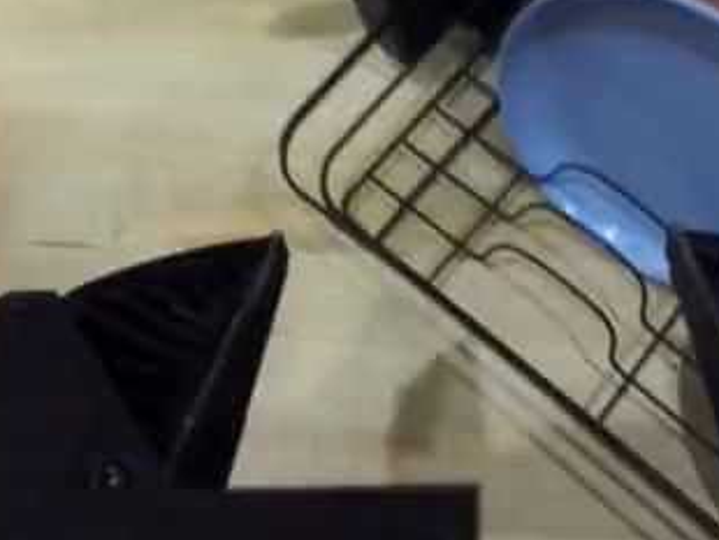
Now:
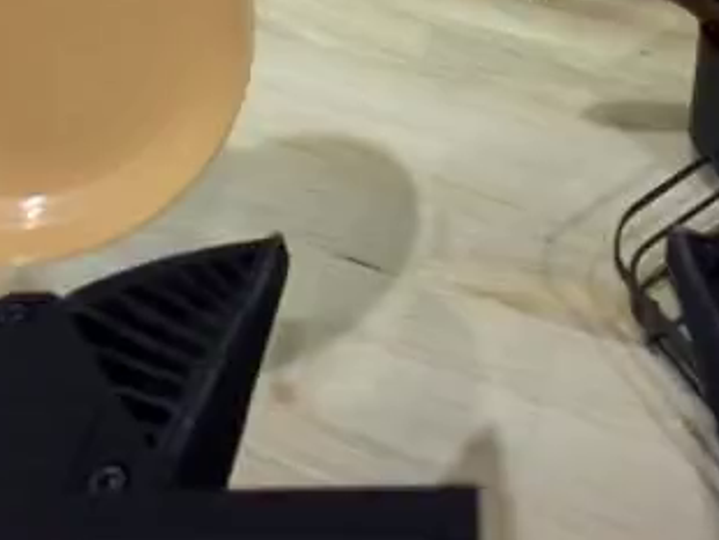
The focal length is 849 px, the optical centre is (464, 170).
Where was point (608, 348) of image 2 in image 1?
[333, 263]
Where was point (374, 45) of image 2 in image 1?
[27, 7]
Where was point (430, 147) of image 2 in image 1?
[110, 103]
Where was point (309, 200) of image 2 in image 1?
out of view
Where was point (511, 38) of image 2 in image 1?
out of view
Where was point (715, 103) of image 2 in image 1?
out of view
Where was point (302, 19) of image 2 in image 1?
out of view
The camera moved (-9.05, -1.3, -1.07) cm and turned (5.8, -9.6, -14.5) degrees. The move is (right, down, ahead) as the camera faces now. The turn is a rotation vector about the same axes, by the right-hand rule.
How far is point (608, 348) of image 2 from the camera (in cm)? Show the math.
Match in image 1: (333, 263)
Lens distortion: small
Corrected for the turn = (333, 263) rotated by (-5.8, 9.6, 14.5) degrees = (444, 330)
Disparity in x = 444 - 608 = -164 px
Pixels from centre = 444 - 464 = -20 px
Depth = (focal length * move right - pixels from centre * move ahead) / disparity = (849 * (-9.05) - (-20) * (-1.07)) / (-164) = (-7683.45 - 21.4) / (-164) = -7704.85 / (-164) = 47.0 cm
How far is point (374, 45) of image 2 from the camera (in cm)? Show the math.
Match in image 1: (27, 7)
Lens distortion: small
Corrected for the turn = (27, 7) rotated by (-5.8, 9.6, 14.5) degrees = (238, 23)
Disparity in x = 238 - 374 = -136 px
Pixels from centre = 238 - 464 = -226 px
Depth = (focal length * move right - pixels from centre * move ahead) / disparity = (849 * (-9.05) - (-226) * (-1.07)) / (-136) = (-7683.45 - 241.82) / (-136) = -7925.27 / (-136) = 58.3 cm
